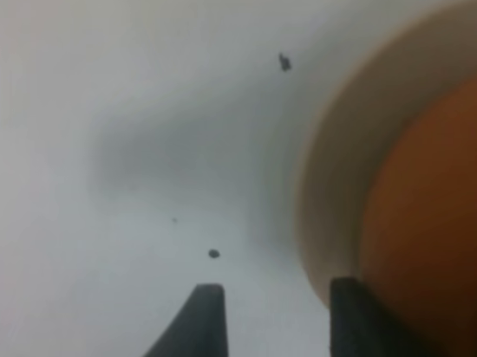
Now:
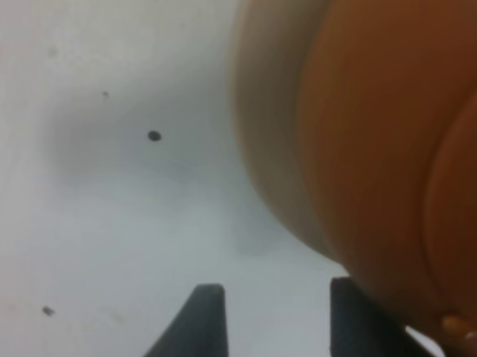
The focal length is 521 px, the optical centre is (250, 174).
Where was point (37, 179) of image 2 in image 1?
[106, 289]
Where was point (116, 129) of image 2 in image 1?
[174, 247]
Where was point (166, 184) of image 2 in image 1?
hidden
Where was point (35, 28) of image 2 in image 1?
[113, 168]
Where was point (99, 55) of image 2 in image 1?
[163, 189]
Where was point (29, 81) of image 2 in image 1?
[105, 209]
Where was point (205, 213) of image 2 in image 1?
[248, 319]
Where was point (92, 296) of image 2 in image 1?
out of view
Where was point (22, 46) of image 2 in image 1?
[100, 182]
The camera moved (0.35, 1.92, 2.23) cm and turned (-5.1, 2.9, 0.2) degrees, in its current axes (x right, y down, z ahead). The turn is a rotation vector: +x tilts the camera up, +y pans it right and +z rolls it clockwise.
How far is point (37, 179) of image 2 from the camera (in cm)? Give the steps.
Match in image 1: (106, 289)
Lens distortion: small
With the camera's turn undone = (106, 289) rotated by (5.1, -2.9, -0.2) degrees = (80, 243)
Parallax in y = 243 - 179 = 64 px
Pixels from centre = 243 - 174 = 69 px
Depth = (focal length · move down - pixels from centre · move ahead) / parallax = (521 · 1.92 - 69 · 2.23) / 64 = (1000.32 - 153.87) / 64 = 846.45 / 64 = 13.2 cm
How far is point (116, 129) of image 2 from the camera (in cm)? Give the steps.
Match in image 1: (174, 247)
Lens distortion: small
With the camera's turn undone = (174, 247) rotated by (5.1, -2.9, -0.2) degrees = (148, 201)
Parallax in y = 201 - 129 = 72 px
Pixels from centre = 201 - 174 = 27 px
Depth = (focal length · move down - pixels from centre · move ahead) / parallax = (521 · 1.92 - 27 · 2.23) / 72 = (1000.32 - 60.21) / 72 = 940.11 / 72 = 13.1 cm
